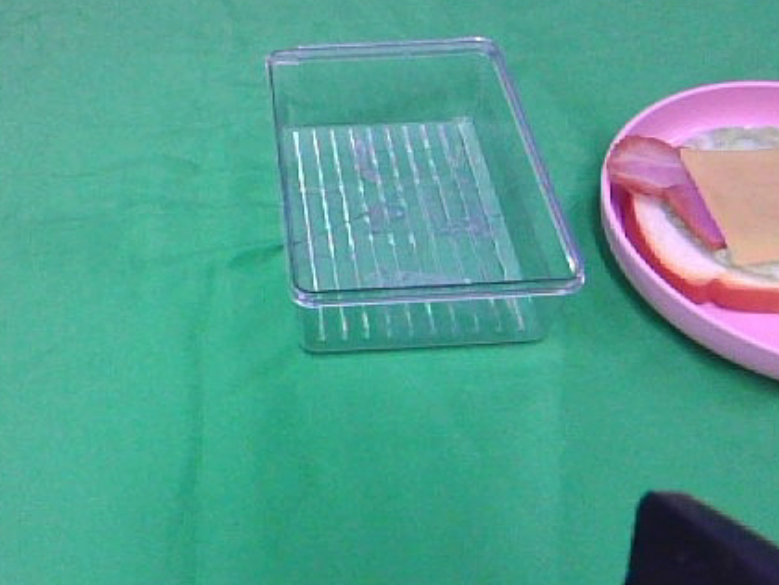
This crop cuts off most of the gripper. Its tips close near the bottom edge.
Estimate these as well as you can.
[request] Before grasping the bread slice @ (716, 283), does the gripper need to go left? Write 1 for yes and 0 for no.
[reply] 0
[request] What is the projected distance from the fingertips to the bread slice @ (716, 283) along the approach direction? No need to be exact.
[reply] about 32 centimeters
